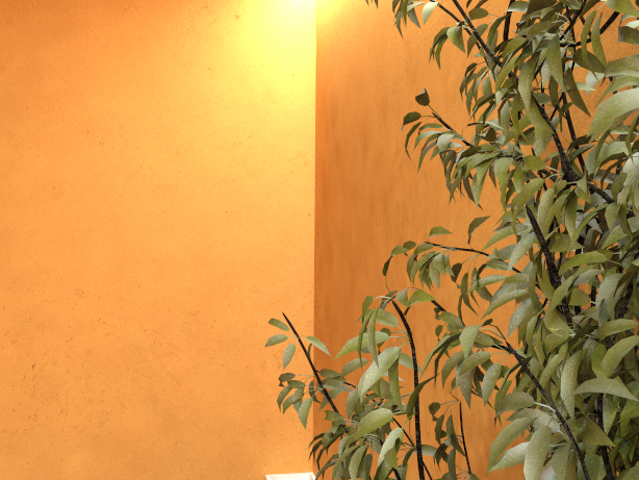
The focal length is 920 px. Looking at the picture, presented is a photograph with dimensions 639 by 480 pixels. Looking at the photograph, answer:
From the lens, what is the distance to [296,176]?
4796 millimetres

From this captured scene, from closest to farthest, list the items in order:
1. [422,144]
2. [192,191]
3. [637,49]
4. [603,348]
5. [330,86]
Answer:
[603,348] → [637,49] → [422,144] → [330,86] → [192,191]

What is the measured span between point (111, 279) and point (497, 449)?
3.92 m

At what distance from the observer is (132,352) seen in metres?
4.68

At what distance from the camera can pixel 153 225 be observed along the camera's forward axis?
468 centimetres

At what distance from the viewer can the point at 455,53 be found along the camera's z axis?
2600 millimetres

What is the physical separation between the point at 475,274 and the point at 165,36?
10.9 feet

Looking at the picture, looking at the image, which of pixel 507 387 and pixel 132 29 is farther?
pixel 132 29

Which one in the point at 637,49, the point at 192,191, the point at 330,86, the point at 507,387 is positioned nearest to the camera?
the point at 507,387

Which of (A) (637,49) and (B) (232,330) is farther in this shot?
(B) (232,330)

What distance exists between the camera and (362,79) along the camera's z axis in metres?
3.74

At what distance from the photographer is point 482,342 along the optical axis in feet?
4.78

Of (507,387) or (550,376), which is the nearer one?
(550,376)

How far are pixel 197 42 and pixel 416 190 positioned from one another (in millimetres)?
2111

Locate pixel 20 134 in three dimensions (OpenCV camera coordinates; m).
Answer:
(-1.45, -0.51, 4.54)

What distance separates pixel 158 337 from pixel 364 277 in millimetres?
1447

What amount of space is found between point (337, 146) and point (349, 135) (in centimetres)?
25

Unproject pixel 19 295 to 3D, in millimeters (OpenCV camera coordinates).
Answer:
(-1458, 267, 4575)

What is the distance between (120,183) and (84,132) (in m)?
0.30

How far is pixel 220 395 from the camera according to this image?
15.7ft

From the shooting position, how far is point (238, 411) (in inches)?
189

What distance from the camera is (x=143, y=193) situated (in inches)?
184

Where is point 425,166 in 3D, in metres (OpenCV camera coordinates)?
(0.33, -0.23, 2.89)
